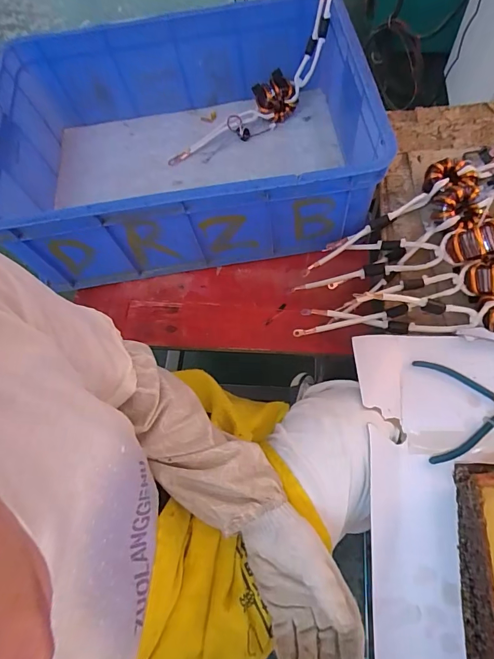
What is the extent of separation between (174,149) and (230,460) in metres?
0.640

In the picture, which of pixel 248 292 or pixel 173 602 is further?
pixel 248 292

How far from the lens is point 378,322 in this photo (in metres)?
0.571

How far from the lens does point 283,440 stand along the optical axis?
0.500 m

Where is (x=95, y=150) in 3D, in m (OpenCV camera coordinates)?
(-0.320, -0.381, 0.844)

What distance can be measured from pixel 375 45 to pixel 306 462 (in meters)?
1.873

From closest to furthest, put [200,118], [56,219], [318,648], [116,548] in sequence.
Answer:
[116,548] < [318,648] < [56,219] < [200,118]

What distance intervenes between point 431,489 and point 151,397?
0.340 meters

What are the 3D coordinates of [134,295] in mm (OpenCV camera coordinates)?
(-194, -62, 710)

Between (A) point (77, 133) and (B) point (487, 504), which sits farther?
(A) point (77, 133)

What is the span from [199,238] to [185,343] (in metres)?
0.172

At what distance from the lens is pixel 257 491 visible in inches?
16.36

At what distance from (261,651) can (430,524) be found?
22.4 cm

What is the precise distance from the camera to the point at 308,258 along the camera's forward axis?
69.5 cm

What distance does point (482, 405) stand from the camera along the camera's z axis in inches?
20.01

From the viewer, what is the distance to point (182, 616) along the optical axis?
1.370 ft

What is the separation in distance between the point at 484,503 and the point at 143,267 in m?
0.582

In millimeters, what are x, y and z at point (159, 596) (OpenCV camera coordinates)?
(-82, 250, 406)

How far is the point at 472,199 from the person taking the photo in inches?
22.71

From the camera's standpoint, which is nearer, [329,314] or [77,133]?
[329,314]

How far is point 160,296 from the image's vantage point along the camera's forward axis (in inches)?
27.77

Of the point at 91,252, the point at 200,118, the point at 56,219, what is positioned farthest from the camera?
the point at 200,118

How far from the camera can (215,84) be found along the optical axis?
2.592 ft
